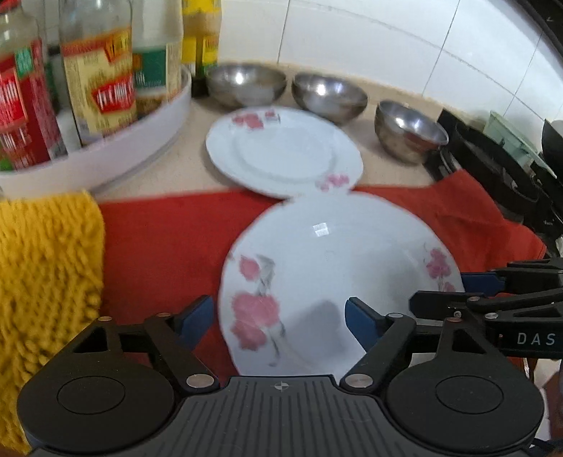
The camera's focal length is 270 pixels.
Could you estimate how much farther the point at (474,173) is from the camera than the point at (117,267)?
about 12.6 centimetres
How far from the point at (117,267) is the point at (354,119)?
about 38.3 centimetres
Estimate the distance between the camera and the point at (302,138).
about 31.3 centimetres
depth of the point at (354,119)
about 39.3 centimetres
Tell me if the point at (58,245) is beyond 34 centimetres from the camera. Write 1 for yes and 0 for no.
0
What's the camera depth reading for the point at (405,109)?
about 34.8 centimetres
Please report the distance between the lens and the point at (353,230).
about 18.1 centimetres
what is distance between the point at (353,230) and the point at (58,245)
about 23.6 centimetres
